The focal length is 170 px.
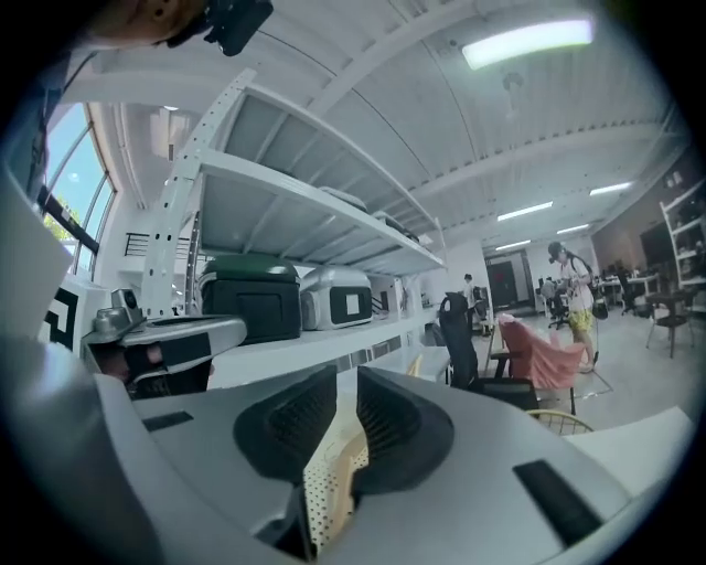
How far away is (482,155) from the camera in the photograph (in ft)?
5.006

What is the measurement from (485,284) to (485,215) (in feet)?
6.327

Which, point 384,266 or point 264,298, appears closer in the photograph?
point 264,298

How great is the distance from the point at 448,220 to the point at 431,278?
6.472 ft

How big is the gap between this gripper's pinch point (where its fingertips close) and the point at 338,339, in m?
0.318

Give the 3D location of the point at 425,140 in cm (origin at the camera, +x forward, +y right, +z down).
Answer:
(147.2, 89.3, -166.3)

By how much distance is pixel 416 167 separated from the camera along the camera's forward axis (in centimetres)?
191.2

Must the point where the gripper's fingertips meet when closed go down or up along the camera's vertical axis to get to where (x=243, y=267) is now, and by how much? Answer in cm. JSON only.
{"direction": "up", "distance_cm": 9.5}

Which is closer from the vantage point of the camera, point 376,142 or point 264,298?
point 264,298

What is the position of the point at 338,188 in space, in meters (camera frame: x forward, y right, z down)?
(0.969, -0.064, -0.609)

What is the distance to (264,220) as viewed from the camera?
1.748ft

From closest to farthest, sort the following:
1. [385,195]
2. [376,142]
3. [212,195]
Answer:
[212,195] < [385,195] < [376,142]

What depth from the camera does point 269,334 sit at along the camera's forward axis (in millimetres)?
409

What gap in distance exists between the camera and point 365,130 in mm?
1378

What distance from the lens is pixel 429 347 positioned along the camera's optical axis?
1.629 m

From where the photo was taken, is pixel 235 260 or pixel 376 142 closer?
pixel 235 260

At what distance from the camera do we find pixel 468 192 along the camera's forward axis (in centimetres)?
236.1

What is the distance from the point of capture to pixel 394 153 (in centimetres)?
170.2

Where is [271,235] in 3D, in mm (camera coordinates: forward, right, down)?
(677, -334, -212)

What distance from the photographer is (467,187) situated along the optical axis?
2.214m

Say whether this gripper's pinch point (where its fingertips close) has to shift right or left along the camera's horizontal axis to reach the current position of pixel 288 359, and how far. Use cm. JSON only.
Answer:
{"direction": "left", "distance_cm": 11.5}

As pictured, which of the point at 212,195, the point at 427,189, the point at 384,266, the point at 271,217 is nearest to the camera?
the point at 212,195

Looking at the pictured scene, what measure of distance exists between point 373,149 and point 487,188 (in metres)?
2.202

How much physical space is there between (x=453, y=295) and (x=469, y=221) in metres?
3.616

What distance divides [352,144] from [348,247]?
53.4cm

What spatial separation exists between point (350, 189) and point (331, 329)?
872 mm

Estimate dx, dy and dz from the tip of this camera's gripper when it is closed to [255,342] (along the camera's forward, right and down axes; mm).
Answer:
(270, -227, 95)
